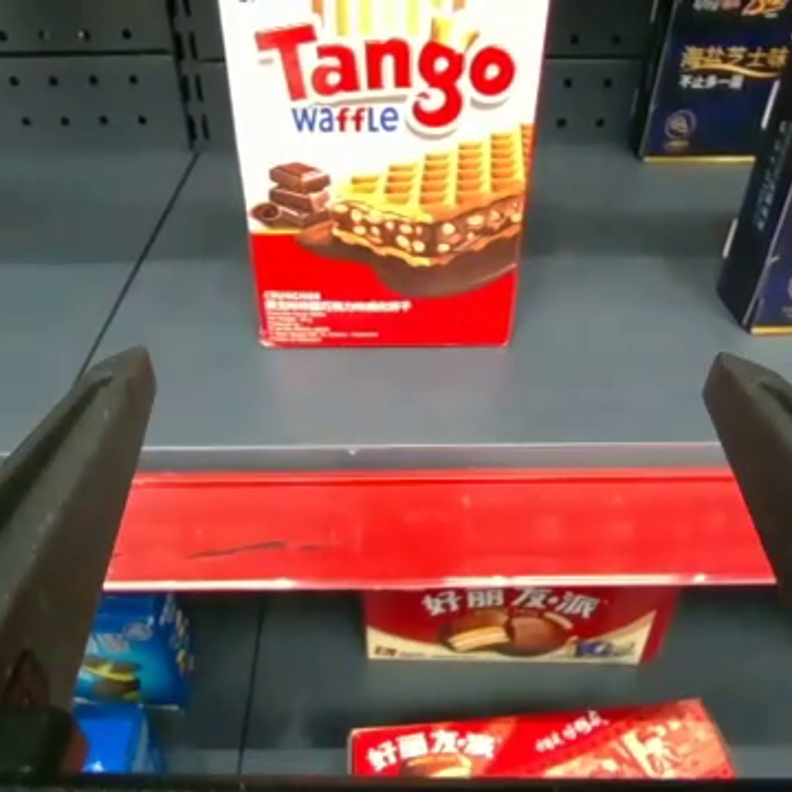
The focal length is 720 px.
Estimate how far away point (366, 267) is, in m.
0.257
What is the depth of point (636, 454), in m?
0.233
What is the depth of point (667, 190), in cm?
39.5
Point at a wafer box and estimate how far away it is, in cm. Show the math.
Position in the image: (383, 86)
Opposite edges: (243, 173), (529, 173)
Size in the image = 529 − 243 = 286 px
Actual size ≈ 9.4 cm
Distance = focal length × actual size ÷ size in the image = 720 × 9.4 ÷ 286 = 23.7 cm
